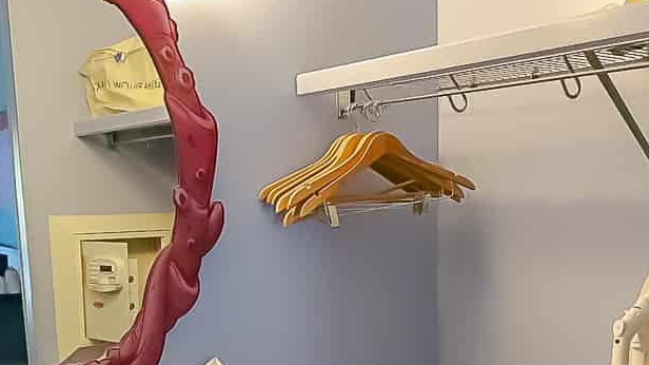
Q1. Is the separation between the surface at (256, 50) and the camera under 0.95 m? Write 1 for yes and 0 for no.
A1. 0

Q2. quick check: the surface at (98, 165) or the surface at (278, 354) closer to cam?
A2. Looks like the surface at (98, 165).

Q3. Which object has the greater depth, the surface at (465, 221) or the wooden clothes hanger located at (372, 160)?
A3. The farther one is the surface at (465, 221).

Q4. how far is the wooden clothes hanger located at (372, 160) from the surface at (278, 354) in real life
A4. Approximately 0.50 m.

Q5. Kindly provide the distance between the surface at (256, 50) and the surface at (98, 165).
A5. That's roughly 0.46 m.

